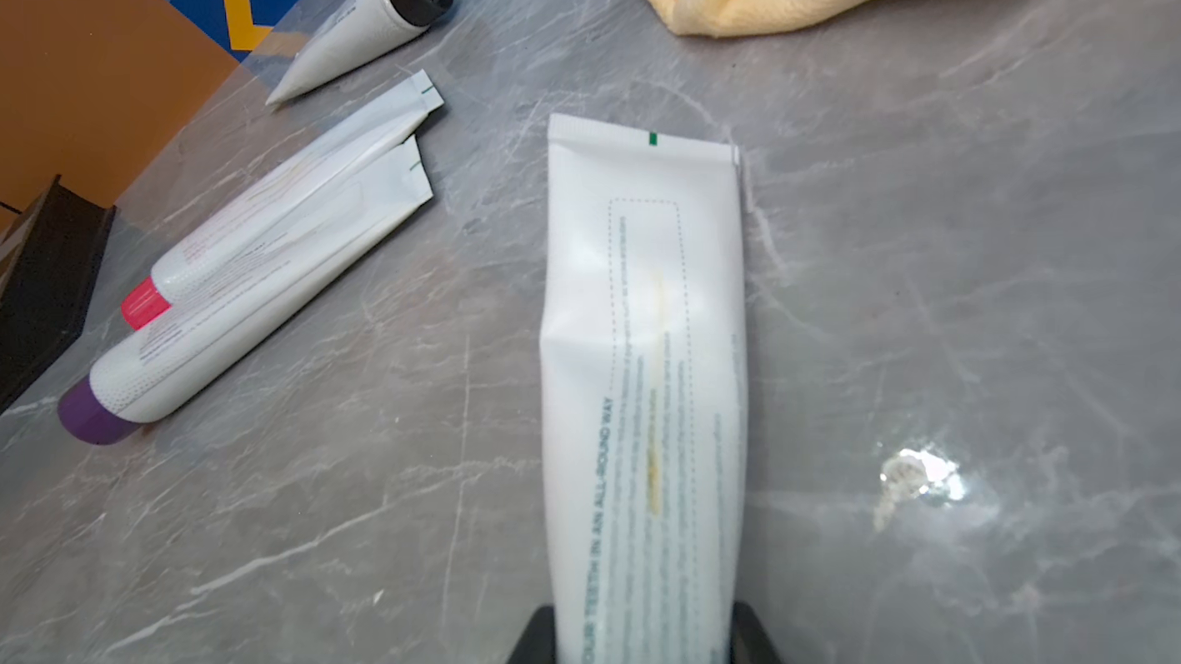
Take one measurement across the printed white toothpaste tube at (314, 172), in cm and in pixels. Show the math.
True size ≈ 15.9 cm
Edge pixels: (122, 314), (433, 85)
Size in pixels = √((433 − 122)² + (314 − 85)²) = 386 px
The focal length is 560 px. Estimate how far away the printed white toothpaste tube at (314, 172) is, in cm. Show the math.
Depth = focal length × true size ÷ size in pixels = 560 × 15.9 ÷ 386 = 23.1 cm
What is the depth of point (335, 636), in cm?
14.2
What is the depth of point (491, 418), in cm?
15.1
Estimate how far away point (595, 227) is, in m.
0.127
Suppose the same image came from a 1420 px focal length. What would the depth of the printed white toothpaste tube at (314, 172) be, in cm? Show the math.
Depth = focal length × true size ÷ size in pixels = 1420 × 15.9 ÷ 386 = 58.5 cm
